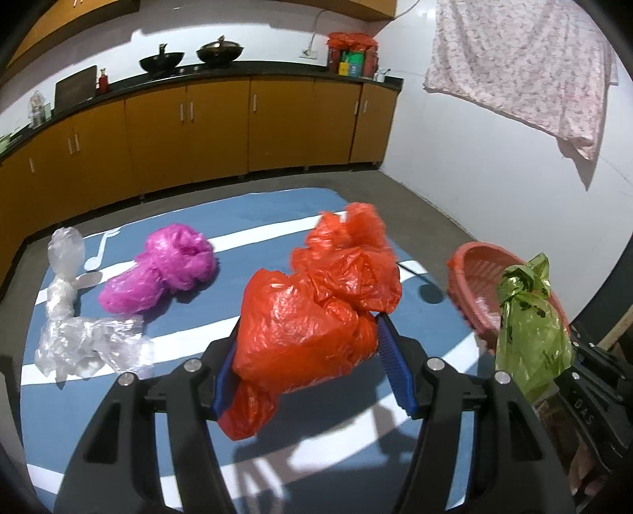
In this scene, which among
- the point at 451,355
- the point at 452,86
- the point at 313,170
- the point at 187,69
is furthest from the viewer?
the point at 313,170

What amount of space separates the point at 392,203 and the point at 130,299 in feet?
5.122

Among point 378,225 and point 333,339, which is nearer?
point 333,339

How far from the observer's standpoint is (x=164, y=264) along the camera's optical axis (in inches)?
7.80

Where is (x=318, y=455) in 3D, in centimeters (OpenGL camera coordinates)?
(0.2, -14.0, -13.1)

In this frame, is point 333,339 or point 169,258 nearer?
point 333,339

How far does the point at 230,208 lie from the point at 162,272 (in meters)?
0.183

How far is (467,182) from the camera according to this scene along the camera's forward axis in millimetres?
1273

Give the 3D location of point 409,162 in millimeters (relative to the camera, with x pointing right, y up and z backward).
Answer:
(715, 738, -1661)

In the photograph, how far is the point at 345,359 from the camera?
8.8 centimetres

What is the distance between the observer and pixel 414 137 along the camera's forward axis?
1538mm

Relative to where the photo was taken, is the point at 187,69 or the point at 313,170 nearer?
the point at 187,69

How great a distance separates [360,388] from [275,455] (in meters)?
0.086

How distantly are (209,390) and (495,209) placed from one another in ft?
5.188

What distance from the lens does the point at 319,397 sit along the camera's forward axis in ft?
0.549

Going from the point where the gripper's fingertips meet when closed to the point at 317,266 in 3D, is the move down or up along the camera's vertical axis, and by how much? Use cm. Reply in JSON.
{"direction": "up", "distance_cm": 3.1}

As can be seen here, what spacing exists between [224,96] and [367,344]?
57.31 inches

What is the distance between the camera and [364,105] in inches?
57.64

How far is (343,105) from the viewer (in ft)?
4.642

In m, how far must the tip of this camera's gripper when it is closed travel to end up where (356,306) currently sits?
0.036

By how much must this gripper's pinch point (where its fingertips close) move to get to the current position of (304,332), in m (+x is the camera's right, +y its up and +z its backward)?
(-0.004, 0.009, 0.048)

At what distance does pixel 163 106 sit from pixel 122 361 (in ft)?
4.471

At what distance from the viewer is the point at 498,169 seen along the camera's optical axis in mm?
1038

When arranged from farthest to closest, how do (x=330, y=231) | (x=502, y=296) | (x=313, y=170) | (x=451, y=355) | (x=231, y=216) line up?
1. (x=313, y=170)
2. (x=231, y=216)
3. (x=330, y=231)
4. (x=451, y=355)
5. (x=502, y=296)

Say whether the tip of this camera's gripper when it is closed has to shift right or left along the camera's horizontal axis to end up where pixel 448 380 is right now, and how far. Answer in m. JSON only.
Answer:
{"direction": "right", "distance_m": 0.043}

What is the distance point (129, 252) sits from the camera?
0.259m

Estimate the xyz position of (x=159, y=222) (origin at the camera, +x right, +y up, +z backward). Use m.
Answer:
(-0.240, 0.055, -0.313)
